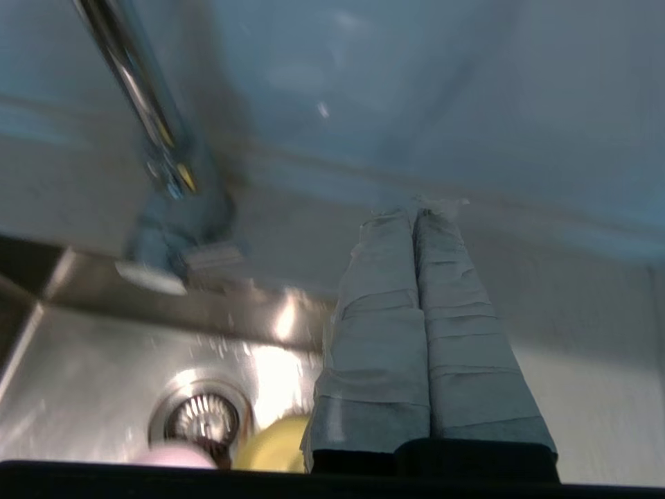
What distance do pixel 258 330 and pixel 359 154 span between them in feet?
0.840

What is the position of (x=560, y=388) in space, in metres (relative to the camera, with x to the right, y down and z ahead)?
(0.191, 0.116, 0.357)

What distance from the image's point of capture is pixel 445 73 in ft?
0.919

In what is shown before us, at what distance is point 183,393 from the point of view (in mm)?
550

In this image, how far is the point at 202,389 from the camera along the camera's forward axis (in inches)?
21.71

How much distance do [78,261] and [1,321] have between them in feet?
0.626

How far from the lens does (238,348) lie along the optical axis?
570 millimetres

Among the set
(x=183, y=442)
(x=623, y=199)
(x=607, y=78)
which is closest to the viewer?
(x=607, y=78)

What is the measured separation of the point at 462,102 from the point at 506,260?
6.61 inches

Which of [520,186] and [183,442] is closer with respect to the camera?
[520,186]

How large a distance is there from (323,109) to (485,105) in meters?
0.116

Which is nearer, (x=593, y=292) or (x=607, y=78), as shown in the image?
(x=607, y=78)

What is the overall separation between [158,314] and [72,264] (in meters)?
0.127

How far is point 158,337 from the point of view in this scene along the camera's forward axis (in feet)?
1.873

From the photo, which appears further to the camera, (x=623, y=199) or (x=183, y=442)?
(x=183, y=442)

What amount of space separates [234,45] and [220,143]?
10.5 centimetres

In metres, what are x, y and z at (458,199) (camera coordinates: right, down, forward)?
(0.112, -0.044, 0.386)

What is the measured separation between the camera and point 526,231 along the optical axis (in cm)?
40.0

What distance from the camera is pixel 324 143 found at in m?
0.364

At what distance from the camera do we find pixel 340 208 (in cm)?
41.4

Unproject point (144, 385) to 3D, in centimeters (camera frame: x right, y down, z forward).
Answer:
(-22.4, 16.3, 55.0)

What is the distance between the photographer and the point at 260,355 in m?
0.567

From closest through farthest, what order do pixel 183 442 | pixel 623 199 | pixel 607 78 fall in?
pixel 607 78
pixel 623 199
pixel 183 442
